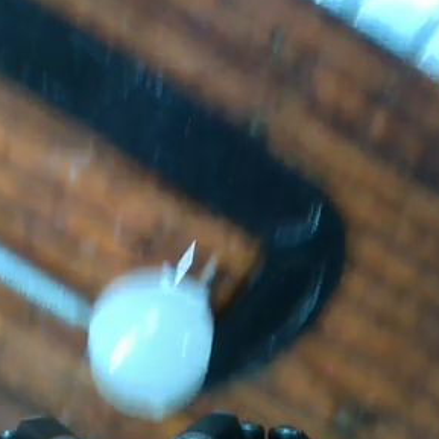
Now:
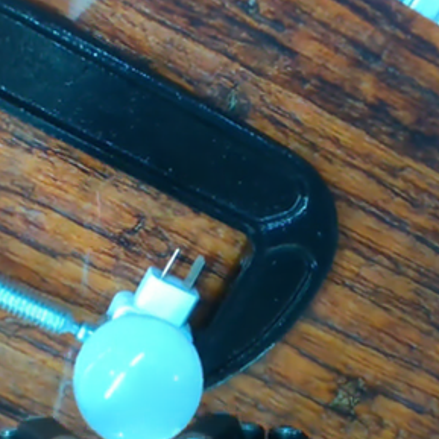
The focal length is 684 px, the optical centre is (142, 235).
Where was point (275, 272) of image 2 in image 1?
[284, 285]
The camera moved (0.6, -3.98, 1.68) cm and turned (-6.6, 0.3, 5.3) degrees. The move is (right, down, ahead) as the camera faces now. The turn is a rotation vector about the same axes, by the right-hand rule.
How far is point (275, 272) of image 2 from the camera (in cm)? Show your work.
In image 1: (284, 285)
Lens distortion: small
Corrected for the turn = (284, 285) rotated by (6.6, -0.3, -5.3) degrees = (281, 193)
Shift in y = 193 - 272 = -79 px
Pixels from centre = 193 - 235 = -42 px
Depth = (focal length · move down - pixels from centre · move ahead) / shift = (684 · (-3.98) - (-42) · 1.68) / (-79) = (-2722.32 - (-70.56)) / (-79) = -2651.76 / (-79) = 33.6 cm
